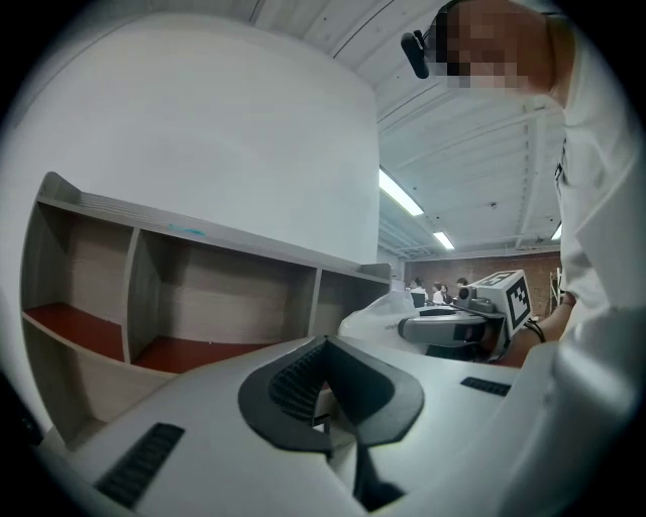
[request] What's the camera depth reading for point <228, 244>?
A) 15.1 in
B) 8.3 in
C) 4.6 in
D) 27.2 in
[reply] B
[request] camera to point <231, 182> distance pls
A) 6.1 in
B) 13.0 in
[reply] B
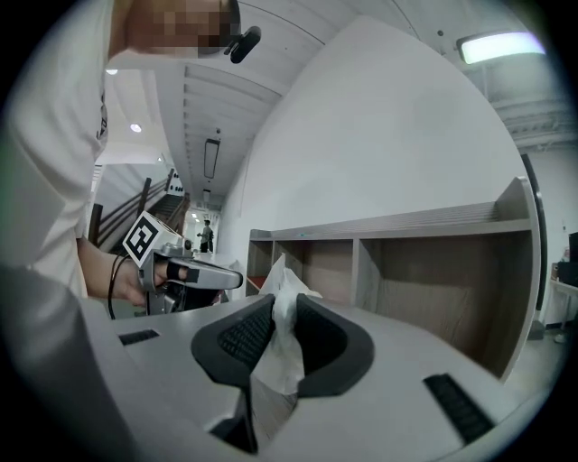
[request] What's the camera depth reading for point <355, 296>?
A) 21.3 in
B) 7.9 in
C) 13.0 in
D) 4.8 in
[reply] B
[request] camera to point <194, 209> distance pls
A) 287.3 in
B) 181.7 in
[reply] B
